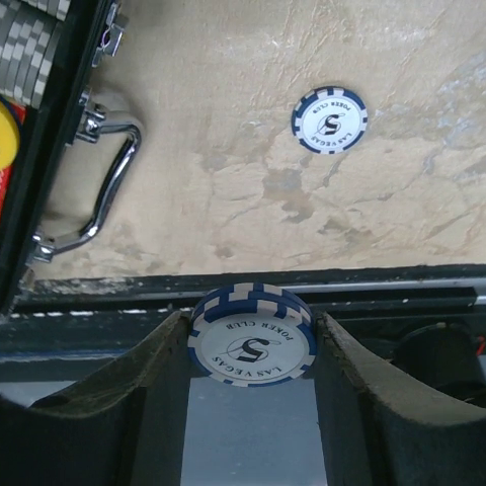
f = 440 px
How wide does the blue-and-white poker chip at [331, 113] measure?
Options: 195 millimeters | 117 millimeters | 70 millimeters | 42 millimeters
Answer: 42 millimeters
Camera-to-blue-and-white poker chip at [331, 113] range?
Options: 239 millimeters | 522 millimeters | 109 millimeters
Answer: 239 millimeters
